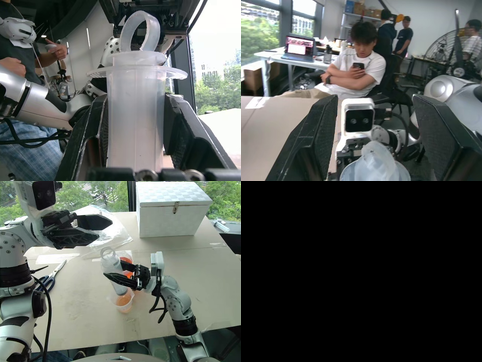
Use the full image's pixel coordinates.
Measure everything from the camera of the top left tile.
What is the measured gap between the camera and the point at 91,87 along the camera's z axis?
0.274 metres

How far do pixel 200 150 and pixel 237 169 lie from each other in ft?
0.041

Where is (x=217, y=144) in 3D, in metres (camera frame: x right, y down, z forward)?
(0.039, 0.021, 0.058)

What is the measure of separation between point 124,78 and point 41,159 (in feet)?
2.083

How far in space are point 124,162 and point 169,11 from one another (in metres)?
0.119

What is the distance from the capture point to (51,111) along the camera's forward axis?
0.249 meters

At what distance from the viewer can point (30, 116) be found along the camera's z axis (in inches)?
9.32

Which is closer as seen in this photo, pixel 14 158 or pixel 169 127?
pixel 169 127

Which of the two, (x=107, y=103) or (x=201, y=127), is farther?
(x=107, y=103)

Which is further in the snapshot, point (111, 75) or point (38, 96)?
point (38, 96)

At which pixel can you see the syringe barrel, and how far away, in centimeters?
[135,120], 8.2 centimeters

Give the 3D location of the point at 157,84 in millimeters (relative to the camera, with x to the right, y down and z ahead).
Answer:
(21, -3, 80)

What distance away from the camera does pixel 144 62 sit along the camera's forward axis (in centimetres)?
8.1

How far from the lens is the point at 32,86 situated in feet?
0.787

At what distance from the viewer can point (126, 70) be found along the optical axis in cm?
8.0

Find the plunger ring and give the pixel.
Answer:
[139,32]

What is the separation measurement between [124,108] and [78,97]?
0.697 ft

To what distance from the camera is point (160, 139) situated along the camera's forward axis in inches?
3.41

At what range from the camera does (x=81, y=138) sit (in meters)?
0.061
